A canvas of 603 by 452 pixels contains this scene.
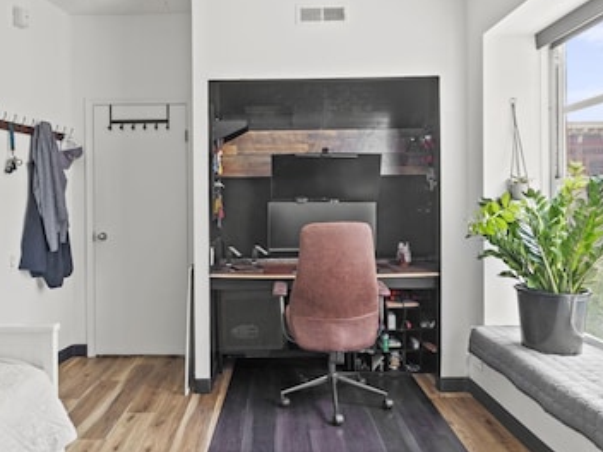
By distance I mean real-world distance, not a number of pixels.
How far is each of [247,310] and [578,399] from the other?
198cm

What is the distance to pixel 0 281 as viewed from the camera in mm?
3270

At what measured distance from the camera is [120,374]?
12.1 ft

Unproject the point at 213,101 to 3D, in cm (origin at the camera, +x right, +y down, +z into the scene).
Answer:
(-62, -86, 351)

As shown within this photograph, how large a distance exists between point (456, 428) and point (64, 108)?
3.57 metres

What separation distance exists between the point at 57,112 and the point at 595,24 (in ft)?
11.8

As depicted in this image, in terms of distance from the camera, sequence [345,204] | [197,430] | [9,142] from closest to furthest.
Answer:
[197,430]
[9,142]
[345,204]

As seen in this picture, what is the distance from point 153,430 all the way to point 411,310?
78.8 inches

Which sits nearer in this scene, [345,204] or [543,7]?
[543,7]

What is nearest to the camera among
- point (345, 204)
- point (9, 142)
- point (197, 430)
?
point (197, 430)

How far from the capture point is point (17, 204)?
137 inches

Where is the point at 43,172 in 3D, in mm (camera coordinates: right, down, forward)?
(-1861, -389, 3560)

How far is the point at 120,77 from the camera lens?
4063 millimetres

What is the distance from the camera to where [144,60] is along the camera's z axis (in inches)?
160

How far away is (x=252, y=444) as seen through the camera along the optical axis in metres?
2.65

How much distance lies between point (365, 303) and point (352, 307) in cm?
8

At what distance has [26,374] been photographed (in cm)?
161

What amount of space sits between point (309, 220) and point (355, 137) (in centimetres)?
71

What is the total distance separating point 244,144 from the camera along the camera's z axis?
3904mm

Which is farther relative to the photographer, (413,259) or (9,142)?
(413,259)

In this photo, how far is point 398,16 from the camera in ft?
11.3

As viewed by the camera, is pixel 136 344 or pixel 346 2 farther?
pixel 136 344

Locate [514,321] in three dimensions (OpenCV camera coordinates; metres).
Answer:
(1.31, 0.59, 3.37)
